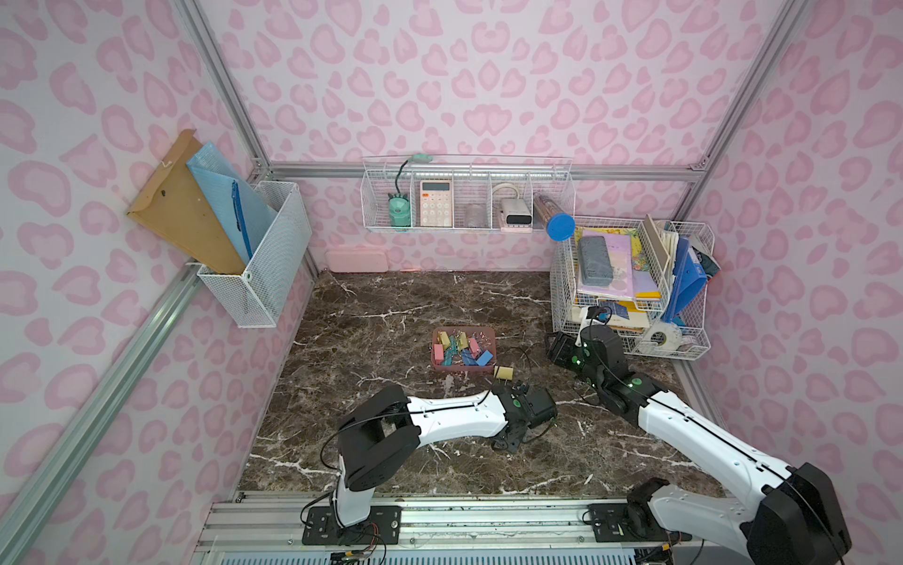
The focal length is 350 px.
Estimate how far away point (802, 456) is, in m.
0.730
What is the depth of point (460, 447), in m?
0.855
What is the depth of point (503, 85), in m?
0.835
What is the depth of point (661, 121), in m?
0.890
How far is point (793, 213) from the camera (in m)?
0.748
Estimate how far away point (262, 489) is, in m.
0.801
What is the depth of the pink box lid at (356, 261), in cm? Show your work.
Edge pixels: (325, 261), (388, 261)
Actual size: about 22.2 cm
Size in the image = 388 - 325 = 63 px
Distance = focal length * actual size / size in the image = 350 * 22.2 / 63 = 123.3 cm
